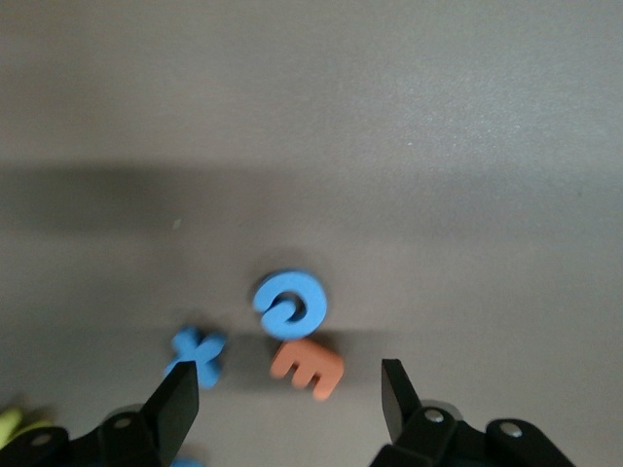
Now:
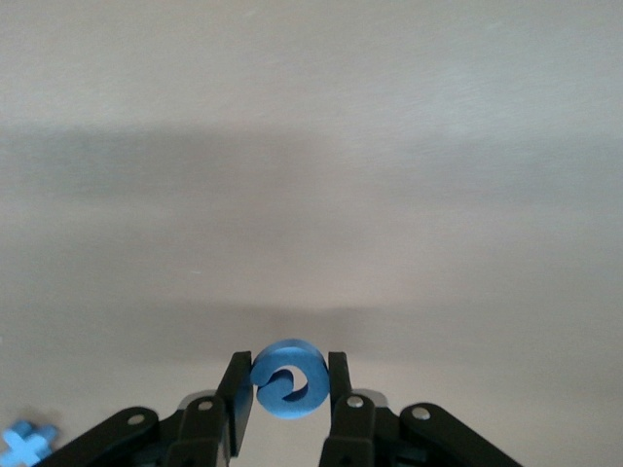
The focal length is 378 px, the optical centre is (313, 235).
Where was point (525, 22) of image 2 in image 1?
out of view
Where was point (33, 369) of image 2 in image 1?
[210, 263]
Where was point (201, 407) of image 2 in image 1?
on the gripper
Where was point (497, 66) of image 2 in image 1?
out of view
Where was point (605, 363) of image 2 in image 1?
out of view
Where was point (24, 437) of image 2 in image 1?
[196, 344]
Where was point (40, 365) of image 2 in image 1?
[218, 258]
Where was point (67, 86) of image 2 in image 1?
out of view
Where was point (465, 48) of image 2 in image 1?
out of view
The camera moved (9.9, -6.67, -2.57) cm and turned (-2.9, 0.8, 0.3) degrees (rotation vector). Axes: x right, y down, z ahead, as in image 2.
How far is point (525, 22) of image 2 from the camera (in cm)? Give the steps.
Match in image 1: out of view, so can't triangulate
Depth by eye ~ 16.5 cm
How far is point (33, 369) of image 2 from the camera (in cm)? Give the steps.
Match in image 1: (210, 263)
Lens distortion: small
With the camera's turn undone = (210, 263) rotated by (2.9, -0.8, -0.3) degrees = (205, 244)
Parallax in x = 205 - 33 = 172 px
Pixels from centre = 205 - 313 = -108 px
Depth = (focal length * move right - pixels from centre * move ahead) / parallax = (378 * 9.9 - (-108) * (-2.57)) / 172 = (3742.2 - 277.56) / 172 = 3464.64 / 172 = 20.1 cm
